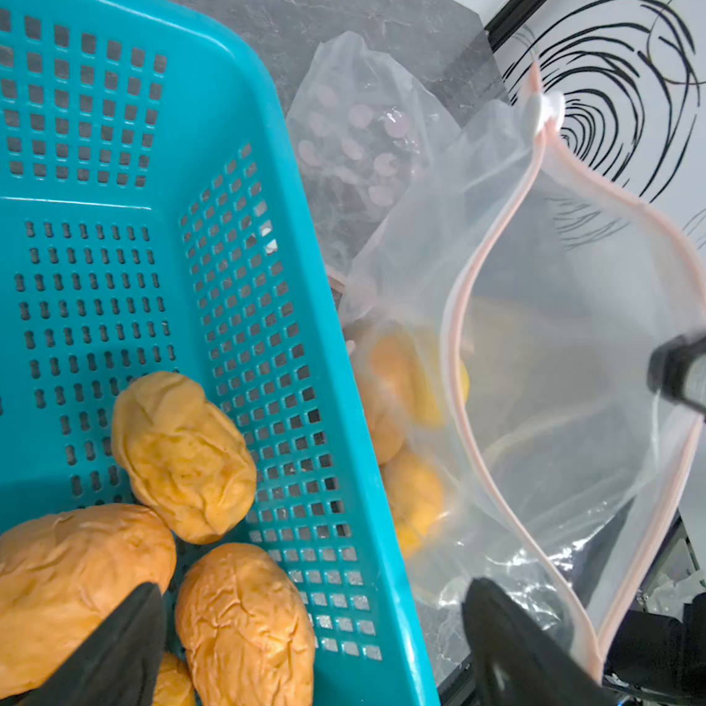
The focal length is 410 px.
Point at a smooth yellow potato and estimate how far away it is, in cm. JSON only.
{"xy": [178, 445], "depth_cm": 19.6}
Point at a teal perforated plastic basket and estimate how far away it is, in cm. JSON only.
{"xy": [18, 222], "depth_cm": 22.8}
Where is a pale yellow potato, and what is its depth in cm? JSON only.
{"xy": [26, 599], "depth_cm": 15.5}
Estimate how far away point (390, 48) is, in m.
0.493
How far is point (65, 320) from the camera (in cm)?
23.1
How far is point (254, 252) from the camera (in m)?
0.224
